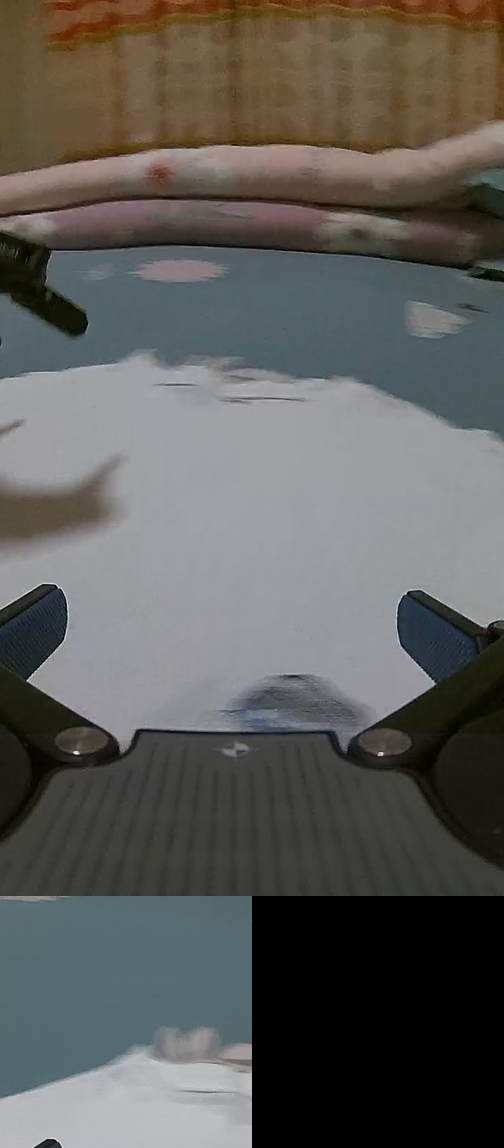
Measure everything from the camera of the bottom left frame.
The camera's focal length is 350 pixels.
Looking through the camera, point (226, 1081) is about 266 mm away.
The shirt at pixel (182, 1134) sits 230 mm from the camera.
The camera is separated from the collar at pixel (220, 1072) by 271 mm.
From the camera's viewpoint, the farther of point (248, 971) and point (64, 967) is point (248, 971).
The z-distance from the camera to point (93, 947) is 387 mm.
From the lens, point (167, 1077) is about 262 mm away.
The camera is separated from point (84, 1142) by 215 mm.
